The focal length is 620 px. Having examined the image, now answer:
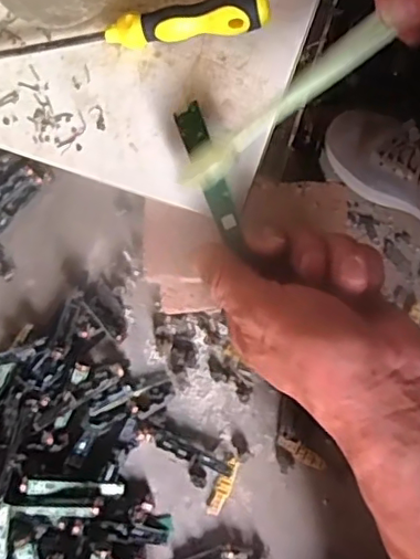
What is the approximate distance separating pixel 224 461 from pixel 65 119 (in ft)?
1.59

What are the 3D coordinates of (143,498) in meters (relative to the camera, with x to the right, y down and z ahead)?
(-0.067, 0.227, 0.726)

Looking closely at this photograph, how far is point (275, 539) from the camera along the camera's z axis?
27.87 inches

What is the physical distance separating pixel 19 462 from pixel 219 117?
0.52 metres

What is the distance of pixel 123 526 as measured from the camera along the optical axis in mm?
710

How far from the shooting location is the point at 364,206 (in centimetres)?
72.0

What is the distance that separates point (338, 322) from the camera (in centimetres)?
25.2

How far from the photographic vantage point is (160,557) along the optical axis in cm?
72.3

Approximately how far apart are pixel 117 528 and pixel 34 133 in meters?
0.50

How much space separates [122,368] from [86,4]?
1.607 feet

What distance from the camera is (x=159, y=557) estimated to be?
0.72 meters

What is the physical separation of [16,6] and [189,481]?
555mm

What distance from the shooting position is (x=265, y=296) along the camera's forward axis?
0.861ft

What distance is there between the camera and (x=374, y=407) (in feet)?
0.78

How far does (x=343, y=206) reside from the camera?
25.26 inches

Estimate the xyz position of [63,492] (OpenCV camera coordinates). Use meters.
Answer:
(-0.145, 0.209, 0.697)

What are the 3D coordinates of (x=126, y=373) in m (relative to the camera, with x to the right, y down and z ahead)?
(-0.091, 0.101, 0.746)

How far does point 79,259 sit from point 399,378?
1.935 ft
